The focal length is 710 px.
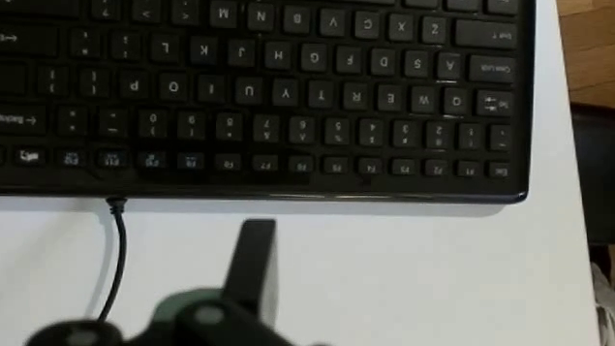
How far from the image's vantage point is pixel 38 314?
1.241 ft

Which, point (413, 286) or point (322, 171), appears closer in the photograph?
point (322, 171)

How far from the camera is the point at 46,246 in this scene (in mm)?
375

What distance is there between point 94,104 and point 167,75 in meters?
0.038

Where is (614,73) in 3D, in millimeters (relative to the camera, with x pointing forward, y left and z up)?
(1266, -555, 180)

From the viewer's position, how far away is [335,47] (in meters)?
0.375

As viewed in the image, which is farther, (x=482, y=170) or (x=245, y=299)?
(x=482, y=170)

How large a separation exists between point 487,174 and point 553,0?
0.114 metres

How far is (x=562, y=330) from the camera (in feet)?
1.450

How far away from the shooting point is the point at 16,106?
0.343 metres

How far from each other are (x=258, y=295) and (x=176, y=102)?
247 mm

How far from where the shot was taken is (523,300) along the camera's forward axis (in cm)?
43.4

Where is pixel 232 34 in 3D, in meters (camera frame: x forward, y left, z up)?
(0.365, 0.038, 0.071)

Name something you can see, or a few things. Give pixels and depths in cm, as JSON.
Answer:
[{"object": "keyboard", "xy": [113, 73], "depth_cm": 35.5}]

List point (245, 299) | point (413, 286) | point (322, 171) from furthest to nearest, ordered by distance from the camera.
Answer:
point (413, 286)
point (322, 171)
point (245, 299)

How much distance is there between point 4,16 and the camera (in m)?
0.342

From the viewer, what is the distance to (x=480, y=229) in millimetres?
422

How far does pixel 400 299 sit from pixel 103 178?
183mm
